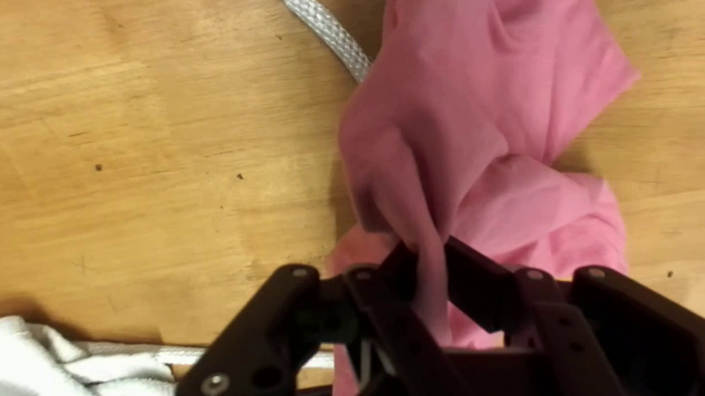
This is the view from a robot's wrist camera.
(1) Of point column 605, row 158 and point column 413, row 110, which one is farther from the camera?
Solution: Point column 605, row 158.
(2) Of point column 158, row 323 and point column 637, row 57, which one is farther from the camera?
Solution: Point column 158, row 323.
(3) Of point column 248, row 160 and the whitish cloth at column 81, row 363, which one is farther from the camera?
Solution: The whitish cloth at column 81, row 363.
